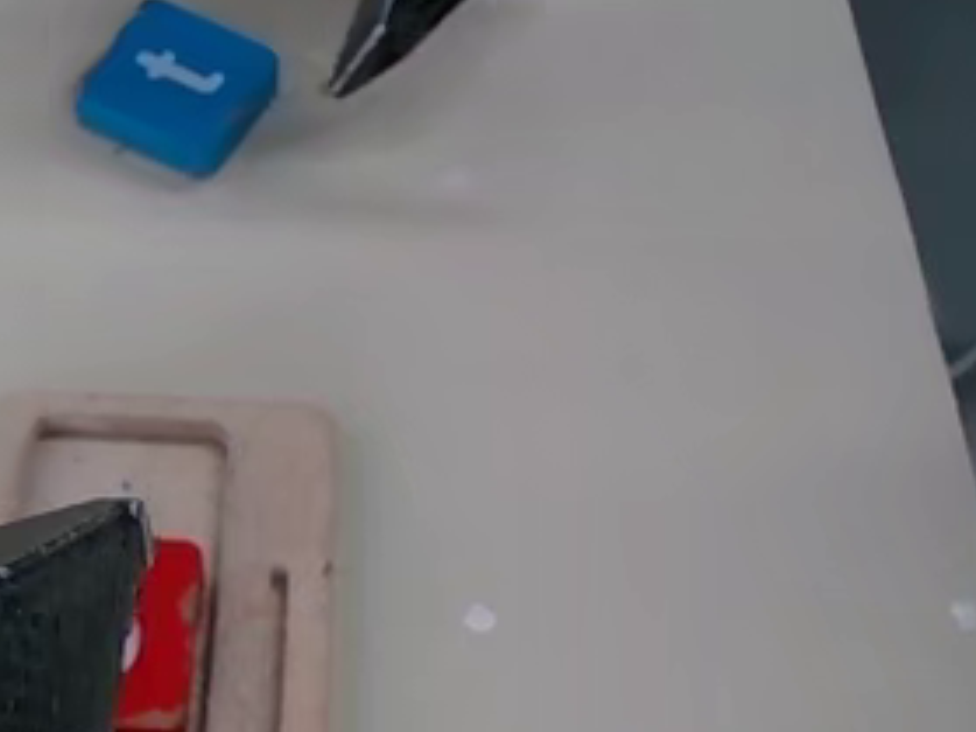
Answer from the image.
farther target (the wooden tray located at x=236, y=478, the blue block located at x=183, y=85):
The blue block.
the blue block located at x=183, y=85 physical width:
3.1cm.
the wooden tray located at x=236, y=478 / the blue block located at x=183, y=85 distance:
8.6cm.
